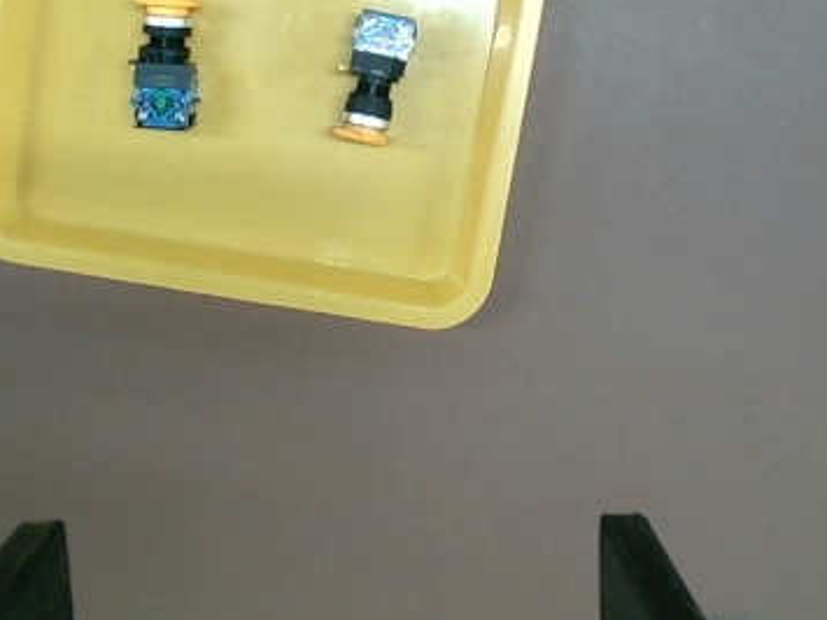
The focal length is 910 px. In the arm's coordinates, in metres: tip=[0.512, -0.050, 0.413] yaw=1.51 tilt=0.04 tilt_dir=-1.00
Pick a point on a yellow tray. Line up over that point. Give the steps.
Yellow tray: at (252, 206)
Spot straight below the gripper: (394, 205)
Gap right in the picture ≈ -0.090 m
Gap up in the picture ≈ 0.001 m
Picture right, in the arm's axes = (cos(yaw), sin(yaw)) = (cos(1.51), sin(1.51)) = (0.061, 0.998)
Picture up, in the arm's axes = (-sin(yaw), cos(yaw)) = (-0.998, 0.061)
Move = gap right · picture right + gap up · picture up = -0.090 · (0.061, 0.998) + 0.001 · (-0.998, 0.061) = (-0.006, -0.090) m
Target = tip + move = (0.512, -0.050) + (-0.006, -0.090) = (0.506, -0.140) m
Distance to move = √((-0.006)² + (-0.090)²) = 0.090 m
Lined up already (within 0.02 m)? 0.090 ≥ 0.02, so no
